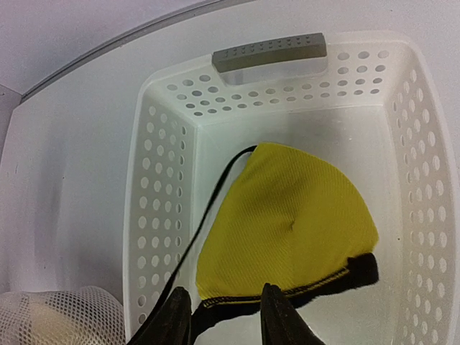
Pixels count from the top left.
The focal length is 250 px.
If you counted objects on each side of the photo's vertical midline, which side's count, left or right, would include the grey handle?
right
To close the sideways distance to the grey handle, should the arm shift right or left as seen by the wrist camera?
right
